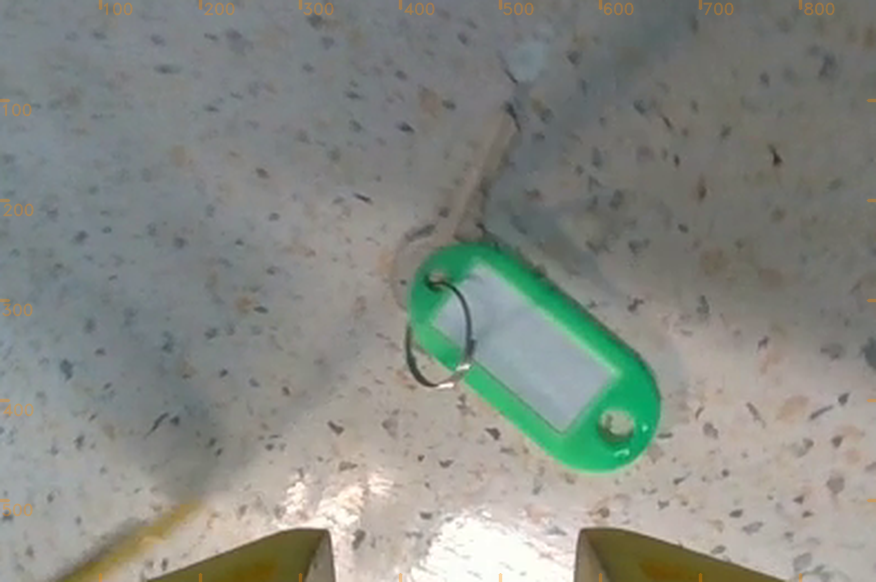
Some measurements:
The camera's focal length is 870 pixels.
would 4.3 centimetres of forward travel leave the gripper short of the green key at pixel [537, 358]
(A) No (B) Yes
(B) Yes
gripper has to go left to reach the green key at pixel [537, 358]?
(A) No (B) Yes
(A) No
